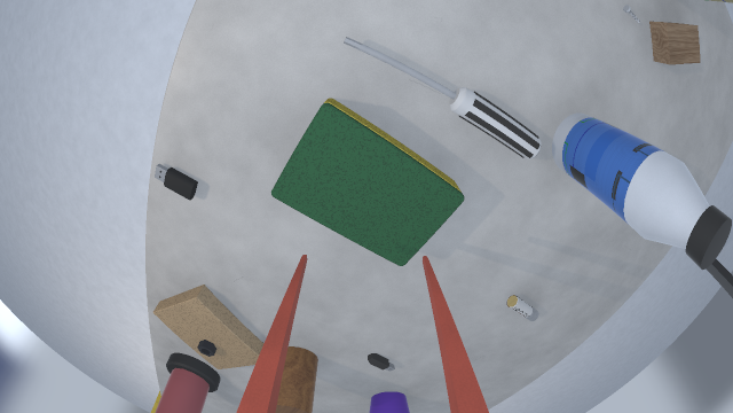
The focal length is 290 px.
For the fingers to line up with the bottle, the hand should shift 14.7 cm to the right.
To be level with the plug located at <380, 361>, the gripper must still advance 5.1 cm.
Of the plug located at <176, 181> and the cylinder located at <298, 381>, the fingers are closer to the plug.
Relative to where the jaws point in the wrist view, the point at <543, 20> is 14.5 cm up.
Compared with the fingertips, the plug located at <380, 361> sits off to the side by 1.7 cm to the right.
